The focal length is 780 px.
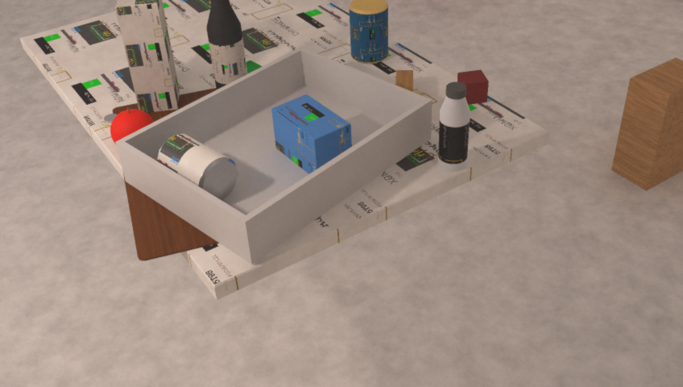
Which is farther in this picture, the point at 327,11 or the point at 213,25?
the point at 327,11

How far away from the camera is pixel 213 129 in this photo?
1326 millimetres

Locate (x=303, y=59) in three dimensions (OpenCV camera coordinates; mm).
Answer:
(-69, -243, 1417)

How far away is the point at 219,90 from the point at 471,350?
0.86m

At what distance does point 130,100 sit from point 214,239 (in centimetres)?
45.9

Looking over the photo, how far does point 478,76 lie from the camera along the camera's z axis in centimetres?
137.7

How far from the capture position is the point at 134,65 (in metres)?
1.35

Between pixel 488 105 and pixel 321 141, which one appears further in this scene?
pixel 488 105

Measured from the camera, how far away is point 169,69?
1.36 m

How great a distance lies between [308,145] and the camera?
1.19m

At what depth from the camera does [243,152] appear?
128.5 centimetres

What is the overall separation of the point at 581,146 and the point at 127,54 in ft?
5.00

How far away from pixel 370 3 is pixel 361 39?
0.223 feet

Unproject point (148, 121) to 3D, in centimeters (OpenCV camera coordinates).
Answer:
(-31.6, -11.8, 128.1)

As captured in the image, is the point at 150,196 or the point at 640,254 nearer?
the point at 150,196

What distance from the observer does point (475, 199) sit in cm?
220.3

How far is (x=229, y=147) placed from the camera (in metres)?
1.30
